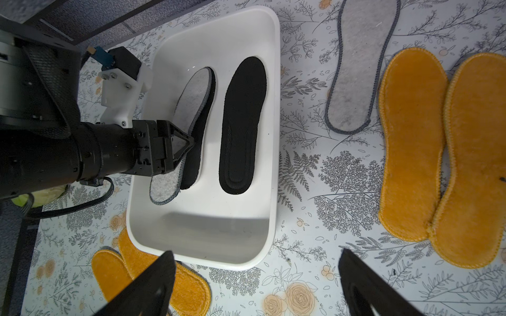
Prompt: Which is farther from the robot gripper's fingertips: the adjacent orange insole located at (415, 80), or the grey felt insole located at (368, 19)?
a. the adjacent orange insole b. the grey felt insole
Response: b.

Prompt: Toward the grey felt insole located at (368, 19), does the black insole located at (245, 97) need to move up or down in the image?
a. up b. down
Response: a.

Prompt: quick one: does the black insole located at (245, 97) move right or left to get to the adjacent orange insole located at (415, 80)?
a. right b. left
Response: a.

